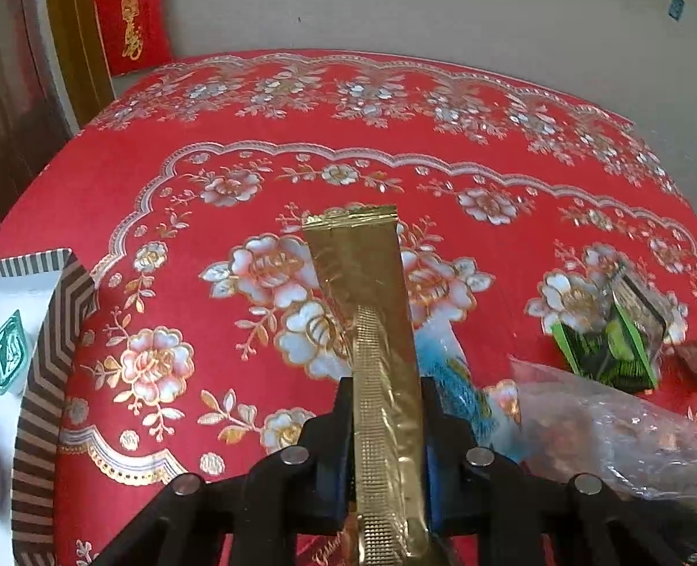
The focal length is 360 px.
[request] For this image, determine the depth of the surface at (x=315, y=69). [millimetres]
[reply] 415
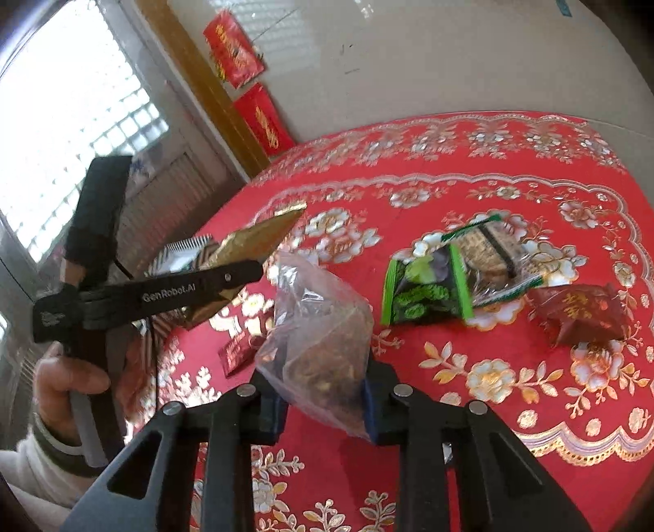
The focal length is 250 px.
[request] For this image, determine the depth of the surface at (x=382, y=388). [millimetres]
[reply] 83
